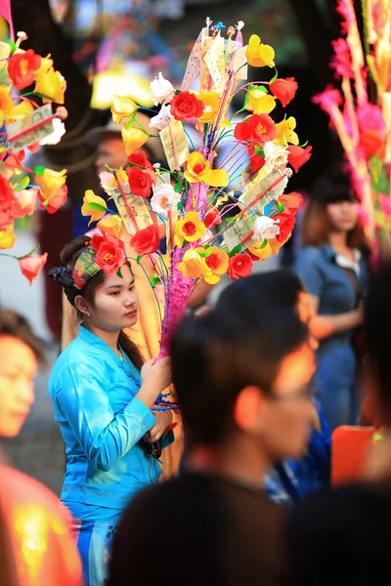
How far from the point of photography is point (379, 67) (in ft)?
26.3

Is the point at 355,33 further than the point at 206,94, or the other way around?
the point at 355,33

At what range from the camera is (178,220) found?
5.16 meters

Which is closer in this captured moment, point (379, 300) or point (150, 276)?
point (379, 300)

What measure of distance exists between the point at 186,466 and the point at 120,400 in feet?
6.21

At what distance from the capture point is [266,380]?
3.43 meters

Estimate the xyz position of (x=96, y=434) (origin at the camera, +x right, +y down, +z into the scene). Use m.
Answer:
(-0.25, 0.36, 4.99)

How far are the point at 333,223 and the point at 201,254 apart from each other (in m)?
4.29

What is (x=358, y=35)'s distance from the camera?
889 centimetres

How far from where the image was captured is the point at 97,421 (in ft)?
16.5

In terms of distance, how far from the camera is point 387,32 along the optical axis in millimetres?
7934

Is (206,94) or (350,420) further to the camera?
(350,420)

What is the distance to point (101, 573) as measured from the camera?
5.10 m

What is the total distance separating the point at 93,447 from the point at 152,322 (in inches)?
42.8

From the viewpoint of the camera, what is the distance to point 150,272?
18.3ft

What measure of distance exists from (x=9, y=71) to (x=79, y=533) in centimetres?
130

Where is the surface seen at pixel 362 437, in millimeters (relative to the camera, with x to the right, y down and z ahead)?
(488, 422, 5699)

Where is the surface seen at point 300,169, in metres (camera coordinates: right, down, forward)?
(0.79, -0.93, 14.59)

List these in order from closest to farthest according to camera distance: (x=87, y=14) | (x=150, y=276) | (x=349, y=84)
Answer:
(x=150, y=276) → (x=349, y=84) → (x=87, y=14)

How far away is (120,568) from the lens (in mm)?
2869

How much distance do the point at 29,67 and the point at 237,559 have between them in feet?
7.15

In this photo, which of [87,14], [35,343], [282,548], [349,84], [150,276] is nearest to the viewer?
[282,548]

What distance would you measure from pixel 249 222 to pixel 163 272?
1.02 feet
